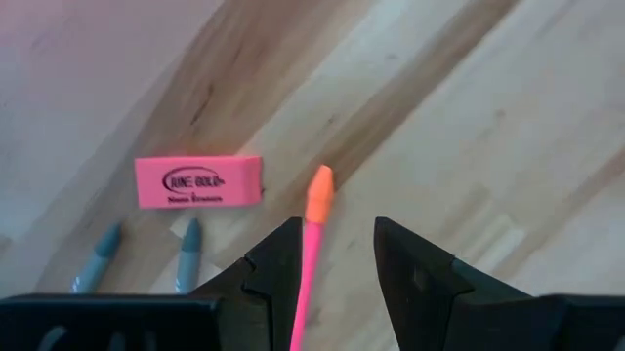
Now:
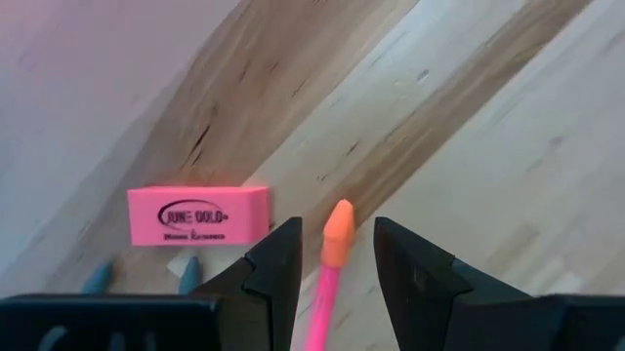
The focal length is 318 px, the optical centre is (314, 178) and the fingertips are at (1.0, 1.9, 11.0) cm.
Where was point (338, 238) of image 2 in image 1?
[320, 198]
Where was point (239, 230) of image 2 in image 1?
[235, 193]
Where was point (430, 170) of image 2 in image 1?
[397, 139]
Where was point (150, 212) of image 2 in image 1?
[156, 178]
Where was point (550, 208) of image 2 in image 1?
[497, 172]
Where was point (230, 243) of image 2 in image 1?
[227, 204]
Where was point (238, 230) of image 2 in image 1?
[234, 193]
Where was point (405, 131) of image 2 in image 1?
[376, 105]
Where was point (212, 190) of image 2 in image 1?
[210, 158]
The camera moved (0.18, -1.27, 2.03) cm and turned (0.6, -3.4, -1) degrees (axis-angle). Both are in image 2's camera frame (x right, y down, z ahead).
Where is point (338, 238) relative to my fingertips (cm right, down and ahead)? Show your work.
Match in image 1: (320, 198)
Lens distortion: small
With the camera's turn undone = (320, 198) rotated by (-0.6, 3.4, 1) degrees = (339, 202)
Disparity in y = 202 - 238 = -36 px
Pixels from centre = 202 - 178 = 24 px
Depth = (focal length * move down - pixels from centre * move ahead) / disparity = (318 * (-1.27) - 24 * 2.03) / (-36) = (-403.86 - 48.72) / (-36) = -452.58 / (-36) = 12.6 cm
Right of the camera = (x - centre x) * depth / focal length = (338 - 314) * 12.6 / 318 = 1.0 cm
Down from the camera = (y - centre y) * depth / focal length = (238 - 178) * 12.6 / 318 = 2.4 cm
Offset = (right, down, depth) - fingertips = (1.0, 2.4, 12.6) - (1.0, 1.9, 11.0) = (0.0, 0.5, 1.6) cm
Between the fingers? maybe
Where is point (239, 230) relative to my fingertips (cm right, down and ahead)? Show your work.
Match in image 1: (235, 193)
Lens distortion: small
With the camera's turn undone = (235, 193) rotated by (-0.6, 3.4, 1) degrees = (254, 195)
Disparity in y = 195 - 230 = -35 px
Pixels from centre = 195 - 178 = 17 px
Depth = (focal length * move down - pixels from centre * move ahead) / disparity = (318 * (-1.27) - 17 * 2.03) / (-35) = (-403.86 - 34.51) / (-35) = -438.37 / (-35) = 12.5 cm
Right of the camera = (x - centre x) * depth / focal length = (239 - 314) * 12.5 / 318 = -2.9 cm
Down from the camera = (y - centre y) * depth / focal length = (230 - 178) * 12.5 / 318 = 2.0 cm
Offset = (right, down, depth) - fingertips = (-2.9, 2.0, 12.5) - (1.0, 1.9, 11.0) = (-3.9, 0.1, 1.5) cm
Between the fingers? maybe
